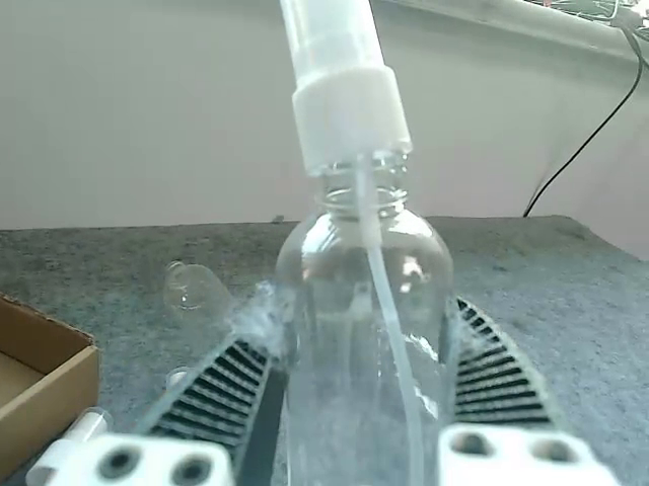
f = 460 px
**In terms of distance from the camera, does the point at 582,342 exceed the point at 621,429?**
Yes.

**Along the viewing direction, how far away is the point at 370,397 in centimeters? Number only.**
11.4

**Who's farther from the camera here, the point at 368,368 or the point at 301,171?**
point at 301,171

